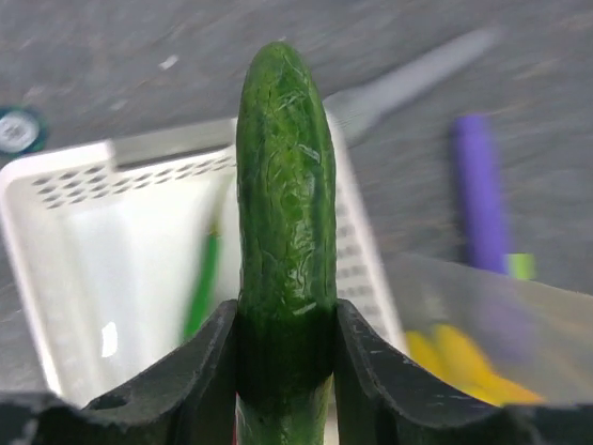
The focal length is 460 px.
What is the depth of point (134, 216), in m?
0.344
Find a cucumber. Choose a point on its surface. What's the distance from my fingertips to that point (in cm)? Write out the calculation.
Where the fingertips would meet: at (287, 311), depth: about 14.9 cm
Cucumber: at (284, 146), depth: about 12.1 cm
Forward = object depth - fingertip depth = 12.1 - 14.9 = -2.8 cm
Right of the fingertips: about 0.0 cm
Down from the fingertips: about -4.7 cm
Straight-line distance = sqrt(forward^2 + right^2 + down^2) = sqrt((-2.8)^2 + 0.0^2 + (-4.7)^2) = 5.5 cm
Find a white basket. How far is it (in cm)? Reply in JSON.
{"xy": [102, 203], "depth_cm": 33.2}
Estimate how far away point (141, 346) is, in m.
0.335
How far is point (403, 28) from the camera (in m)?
0.457
